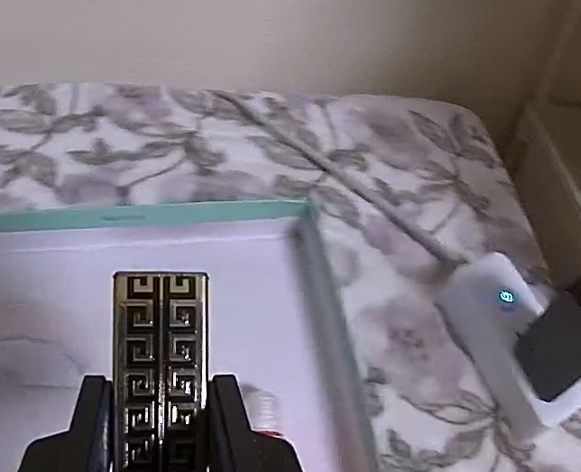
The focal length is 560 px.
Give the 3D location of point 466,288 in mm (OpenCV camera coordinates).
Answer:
(111, 31, 332)

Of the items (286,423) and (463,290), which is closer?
(286,423)

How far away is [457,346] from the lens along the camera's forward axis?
0.34 meters

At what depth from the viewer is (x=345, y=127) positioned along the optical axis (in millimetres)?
453

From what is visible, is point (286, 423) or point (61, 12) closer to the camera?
point (286, 423)

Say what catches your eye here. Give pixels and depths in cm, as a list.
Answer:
- black plug (530, 342): 28.8 cm

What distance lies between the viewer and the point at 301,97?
1.539 feet

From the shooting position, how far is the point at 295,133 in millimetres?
435

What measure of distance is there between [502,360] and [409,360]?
2.26 inches

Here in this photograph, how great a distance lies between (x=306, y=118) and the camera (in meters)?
0.45

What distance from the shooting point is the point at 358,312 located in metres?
0.34

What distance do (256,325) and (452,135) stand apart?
264mm

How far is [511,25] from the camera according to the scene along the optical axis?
1.558 ft

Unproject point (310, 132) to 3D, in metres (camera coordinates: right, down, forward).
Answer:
(0.018, -0.082, 0.441)

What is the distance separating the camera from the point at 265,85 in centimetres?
48.3

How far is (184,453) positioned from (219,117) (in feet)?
1.16

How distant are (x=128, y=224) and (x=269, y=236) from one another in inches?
3.55
